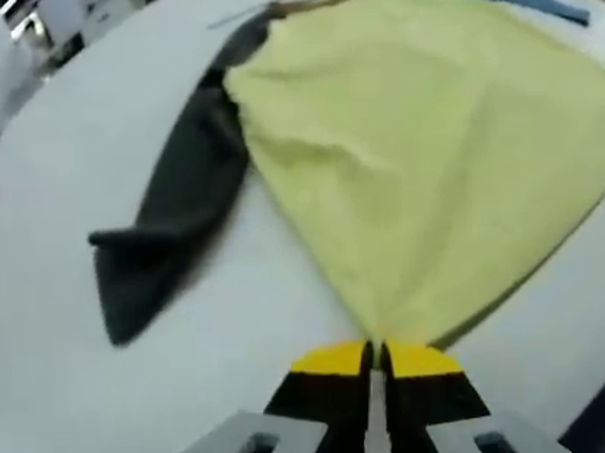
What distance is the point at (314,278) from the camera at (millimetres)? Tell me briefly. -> The point at (314,278) is at a depth of 159mm.
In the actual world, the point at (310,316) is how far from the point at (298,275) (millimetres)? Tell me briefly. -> The Euclidean distance from the point at (310,316) to the point at (298,275) measures 23mm.
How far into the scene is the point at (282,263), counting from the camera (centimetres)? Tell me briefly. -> Relative to the camera, the point at (282,263) sits at a depth of 16.8cm.
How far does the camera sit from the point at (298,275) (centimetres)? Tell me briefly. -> The camera sees the point at (298,275) at a depth of 16.2cm.
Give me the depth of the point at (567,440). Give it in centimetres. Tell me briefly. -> The camera sees the point at (567,440) at a depth of 7.9cm.
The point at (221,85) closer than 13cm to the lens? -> No.
